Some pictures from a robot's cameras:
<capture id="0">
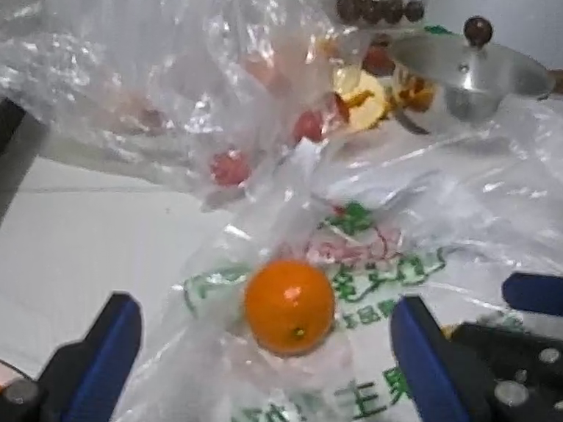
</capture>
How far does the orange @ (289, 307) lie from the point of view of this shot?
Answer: 7.9 inches
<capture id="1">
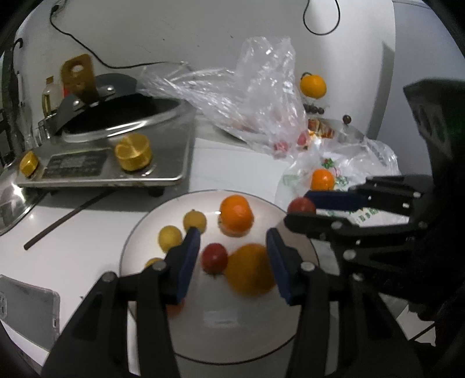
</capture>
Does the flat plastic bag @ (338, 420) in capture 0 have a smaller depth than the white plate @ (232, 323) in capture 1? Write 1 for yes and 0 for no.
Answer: 0
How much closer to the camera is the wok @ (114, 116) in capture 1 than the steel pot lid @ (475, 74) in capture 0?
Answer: 5.8 inches
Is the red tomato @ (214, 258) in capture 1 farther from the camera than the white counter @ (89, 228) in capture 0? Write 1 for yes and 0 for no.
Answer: 0
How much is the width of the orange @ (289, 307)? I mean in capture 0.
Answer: 1.7 inches
